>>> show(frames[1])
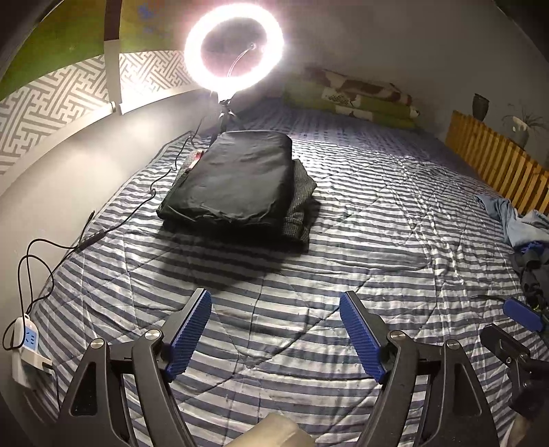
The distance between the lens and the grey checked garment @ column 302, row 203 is 35 cm.
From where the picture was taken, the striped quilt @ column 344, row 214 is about 40 cm away.
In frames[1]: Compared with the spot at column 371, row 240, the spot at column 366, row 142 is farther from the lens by 39 cm.
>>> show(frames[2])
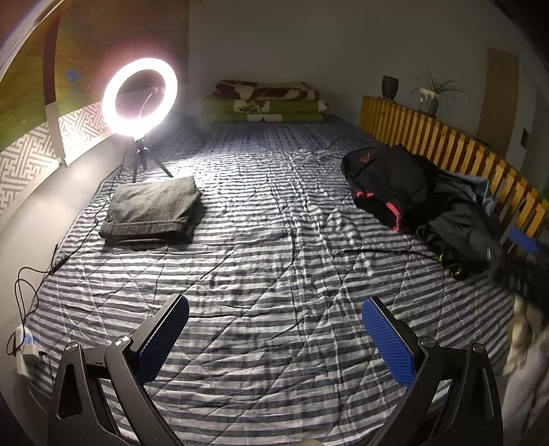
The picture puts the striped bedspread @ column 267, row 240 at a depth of 48 cm.
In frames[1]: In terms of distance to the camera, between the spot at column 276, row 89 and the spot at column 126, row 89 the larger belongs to the spot at column 276, row 89.
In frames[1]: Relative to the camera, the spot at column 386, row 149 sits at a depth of 69 cm.
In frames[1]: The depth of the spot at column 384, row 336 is 7 cm.
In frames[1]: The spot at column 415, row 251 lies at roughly 32 cm from the camera.
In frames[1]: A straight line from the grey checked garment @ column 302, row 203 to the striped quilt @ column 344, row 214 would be 10 cm long.
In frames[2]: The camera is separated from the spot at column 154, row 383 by 22 cm.
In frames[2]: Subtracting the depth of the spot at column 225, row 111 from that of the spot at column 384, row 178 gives -91 cm.
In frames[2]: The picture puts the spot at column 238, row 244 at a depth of 47 cm.
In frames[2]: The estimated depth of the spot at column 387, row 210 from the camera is 52 cm.
